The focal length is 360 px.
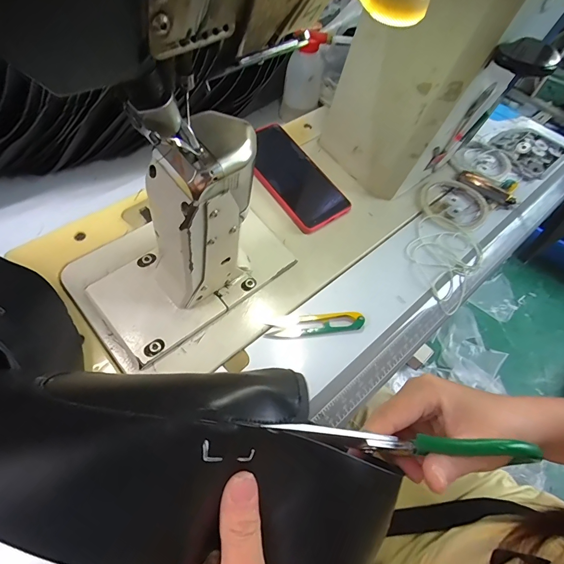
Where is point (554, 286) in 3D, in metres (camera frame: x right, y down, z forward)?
(1.065, 0.018, 1.396)

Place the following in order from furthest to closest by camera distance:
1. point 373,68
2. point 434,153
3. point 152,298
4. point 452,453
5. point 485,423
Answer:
point 434,153 → point 373,68 → point 152,298 → point 485,423 → point 452,453

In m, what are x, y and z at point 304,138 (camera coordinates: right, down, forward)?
(0.032, -0.206, 0.514)

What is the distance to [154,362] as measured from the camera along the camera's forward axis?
32.9cm

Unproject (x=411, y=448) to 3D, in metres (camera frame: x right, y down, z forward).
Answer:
(0.078, 0.101, 0.215)

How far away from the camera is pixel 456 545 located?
32.3cm

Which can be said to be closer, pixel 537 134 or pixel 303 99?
pixel 303 99

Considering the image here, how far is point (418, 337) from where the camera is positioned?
1.298 feet

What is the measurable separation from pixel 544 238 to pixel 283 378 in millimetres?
631

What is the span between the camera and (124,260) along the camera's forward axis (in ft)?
1.206

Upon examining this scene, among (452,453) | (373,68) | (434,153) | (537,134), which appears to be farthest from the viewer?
(537,134)

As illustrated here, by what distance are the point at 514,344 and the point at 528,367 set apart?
8.7 centimetres

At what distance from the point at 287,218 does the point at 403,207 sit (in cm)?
16.4

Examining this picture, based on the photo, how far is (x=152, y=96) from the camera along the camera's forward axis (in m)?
0.174

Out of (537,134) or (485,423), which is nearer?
(485,423)

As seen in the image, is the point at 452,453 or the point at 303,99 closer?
the point at 452,453

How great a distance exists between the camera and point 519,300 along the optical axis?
4.409 ft

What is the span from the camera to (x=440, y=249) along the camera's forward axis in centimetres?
44.7

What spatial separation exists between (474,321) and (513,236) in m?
0.886

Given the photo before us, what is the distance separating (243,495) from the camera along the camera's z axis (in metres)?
0.171

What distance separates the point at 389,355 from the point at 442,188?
26.8cm

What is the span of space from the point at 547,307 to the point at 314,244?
1.325 m

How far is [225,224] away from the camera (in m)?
0.272
